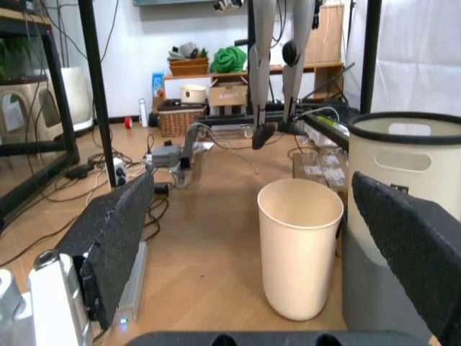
From this photo, how wide is the cream round bin at pixel (299, 246)? Roughly is fine.
Answer:
around 19 centimeters
Compute the depth of the white-lidded dark grey bin at pixel (374, 295) in camera coordinates. Roughly is fine.
Answer:
around 49 centimeters
